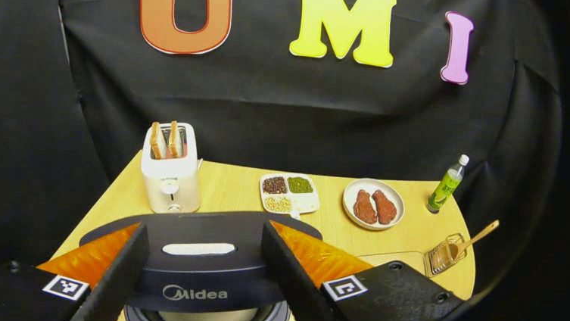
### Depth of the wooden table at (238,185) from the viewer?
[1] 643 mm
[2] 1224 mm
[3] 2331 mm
[1] 643 mm

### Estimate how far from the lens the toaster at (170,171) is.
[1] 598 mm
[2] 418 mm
[2] 418 mm

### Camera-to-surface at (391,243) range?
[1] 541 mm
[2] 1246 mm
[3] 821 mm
[1] 541 mm

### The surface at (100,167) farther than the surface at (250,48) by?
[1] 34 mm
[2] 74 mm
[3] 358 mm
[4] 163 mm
[4] 163 mm

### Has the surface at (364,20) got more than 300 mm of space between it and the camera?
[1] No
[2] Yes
[2] Yes

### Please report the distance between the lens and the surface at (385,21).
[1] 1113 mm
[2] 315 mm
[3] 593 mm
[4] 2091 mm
[3] 593 mm

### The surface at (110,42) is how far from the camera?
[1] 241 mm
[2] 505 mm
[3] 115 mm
[2] 505 mm

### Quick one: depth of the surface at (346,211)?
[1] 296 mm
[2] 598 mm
[2] 598 mm

